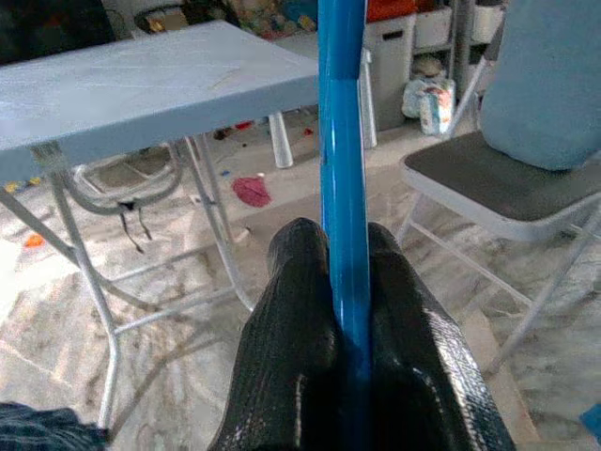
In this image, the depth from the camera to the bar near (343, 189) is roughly 6.8 cm.
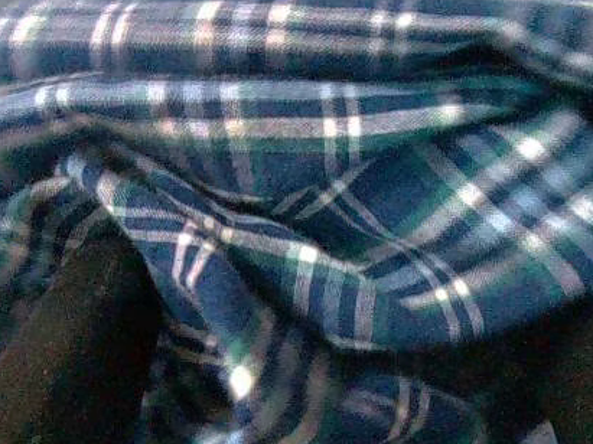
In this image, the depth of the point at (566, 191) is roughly 7.3 cm.
